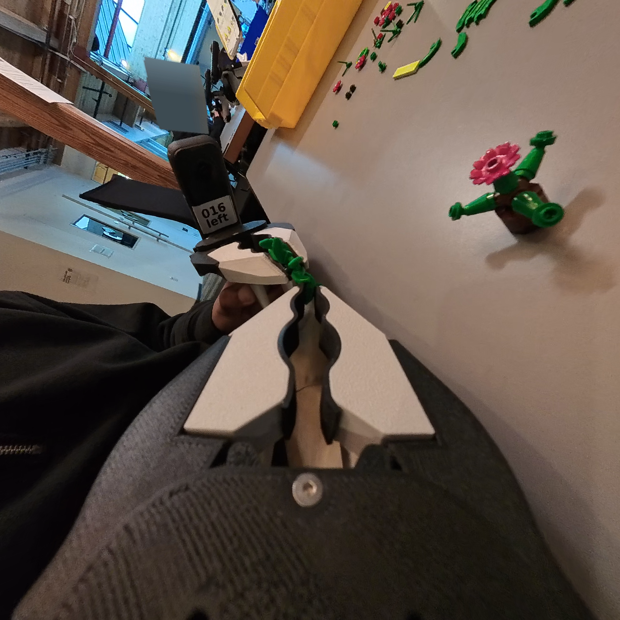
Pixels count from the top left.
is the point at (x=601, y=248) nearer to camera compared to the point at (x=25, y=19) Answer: yes
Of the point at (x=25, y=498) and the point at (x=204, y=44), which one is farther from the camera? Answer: The point at (x=204, y=44) is the farther one.
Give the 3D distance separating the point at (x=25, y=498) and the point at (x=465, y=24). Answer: Roughly 447 millimetres in a straight line.
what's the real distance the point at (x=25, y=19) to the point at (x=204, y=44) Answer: They're about 2486 millimetres apart.
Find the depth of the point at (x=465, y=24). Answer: Approximately 184 millimetres.
